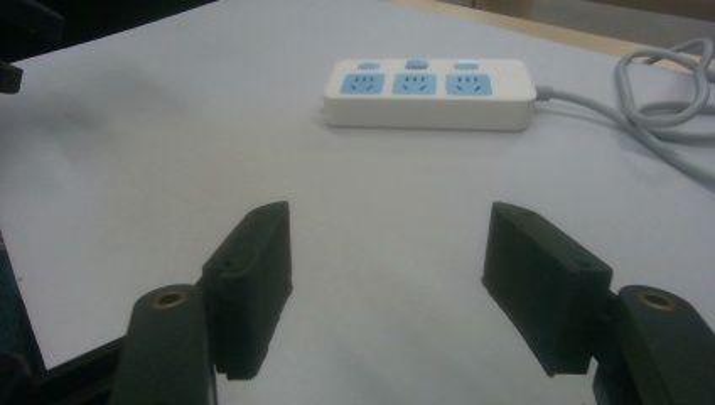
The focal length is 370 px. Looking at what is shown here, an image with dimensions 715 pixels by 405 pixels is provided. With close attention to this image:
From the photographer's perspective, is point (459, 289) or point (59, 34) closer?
point (459, 289)

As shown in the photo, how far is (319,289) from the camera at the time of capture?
0.204 metres

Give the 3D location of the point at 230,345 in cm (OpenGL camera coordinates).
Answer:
(-2.4, -2.8, -7.1)

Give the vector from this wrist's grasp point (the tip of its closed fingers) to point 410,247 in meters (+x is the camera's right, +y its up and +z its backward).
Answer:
(0.023, -0.020, -0.108)

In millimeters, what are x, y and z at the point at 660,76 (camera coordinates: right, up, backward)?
(277, 115, -332)

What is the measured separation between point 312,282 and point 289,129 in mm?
159

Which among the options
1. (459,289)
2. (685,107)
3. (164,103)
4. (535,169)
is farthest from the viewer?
(164,103)

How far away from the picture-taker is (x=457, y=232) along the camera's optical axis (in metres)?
0.225

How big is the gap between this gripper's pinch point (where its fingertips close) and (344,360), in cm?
9.5

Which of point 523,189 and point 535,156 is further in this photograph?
point 535,156

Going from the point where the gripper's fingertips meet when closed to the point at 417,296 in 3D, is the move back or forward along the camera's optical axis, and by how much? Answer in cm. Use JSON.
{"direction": "forward", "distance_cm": 8.4}

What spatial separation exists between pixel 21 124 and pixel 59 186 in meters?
0.138

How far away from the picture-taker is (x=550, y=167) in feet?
0.848

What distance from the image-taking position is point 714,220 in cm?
21.6

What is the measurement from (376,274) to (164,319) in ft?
0.511

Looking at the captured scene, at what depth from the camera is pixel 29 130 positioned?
35.0 cm

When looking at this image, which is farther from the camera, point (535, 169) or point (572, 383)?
point (535, 169)

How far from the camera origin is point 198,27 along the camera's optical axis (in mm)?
511

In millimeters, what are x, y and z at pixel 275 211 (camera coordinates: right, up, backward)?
(-20, -2, -92)

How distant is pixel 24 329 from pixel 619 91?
461mm

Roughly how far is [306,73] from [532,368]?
1.109 feet

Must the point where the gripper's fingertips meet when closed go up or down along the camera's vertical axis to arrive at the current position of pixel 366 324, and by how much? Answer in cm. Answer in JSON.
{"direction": "down", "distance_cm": 5.6}

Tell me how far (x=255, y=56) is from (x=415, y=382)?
1.294ft

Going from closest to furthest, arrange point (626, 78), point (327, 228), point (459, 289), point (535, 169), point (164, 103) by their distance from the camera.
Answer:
point (459, 289) < point (327, 228) < point (535, 169) < point (626, 78) < point (164, 103)

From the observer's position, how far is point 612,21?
1678mm

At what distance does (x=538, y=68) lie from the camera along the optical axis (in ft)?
1.183

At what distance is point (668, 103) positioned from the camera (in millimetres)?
288
